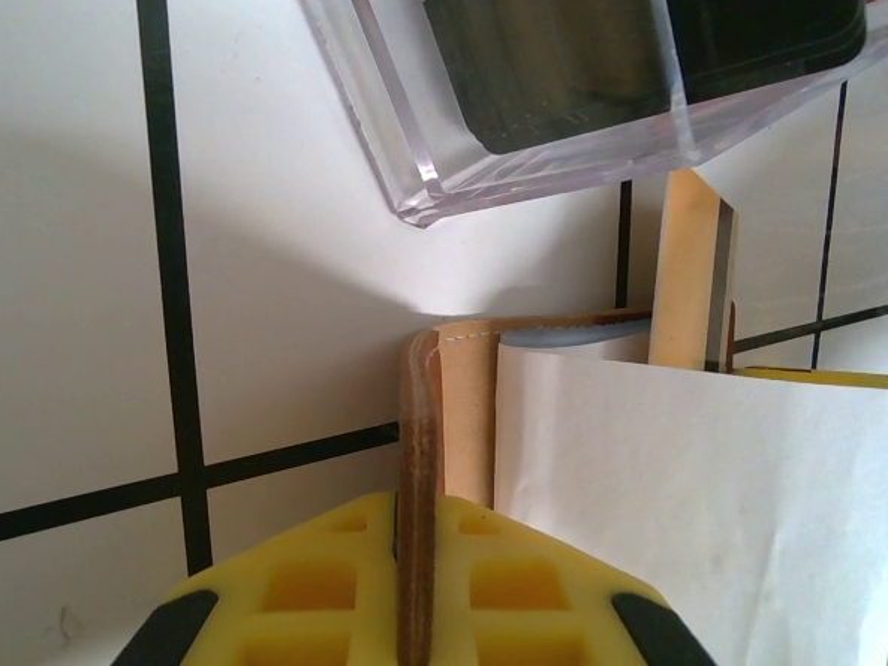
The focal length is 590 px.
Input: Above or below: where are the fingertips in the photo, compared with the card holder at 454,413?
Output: In the photo, the fingertips are below the card holder at 454,413.
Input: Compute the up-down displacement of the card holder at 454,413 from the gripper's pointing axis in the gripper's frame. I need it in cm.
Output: In the tool frame, the up-or-down offset from the tool line to the card holder at 454,413 is 0.4 cm up.
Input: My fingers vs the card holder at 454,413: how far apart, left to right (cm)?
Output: To be in line with the card holder at 454,413, the fingertips should slide 0.8 cm right.
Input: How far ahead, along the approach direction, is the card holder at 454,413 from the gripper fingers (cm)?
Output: Depth-wise, along the approach, the card holder at 454,413 lies in front of the fingers by 2.4 cm.
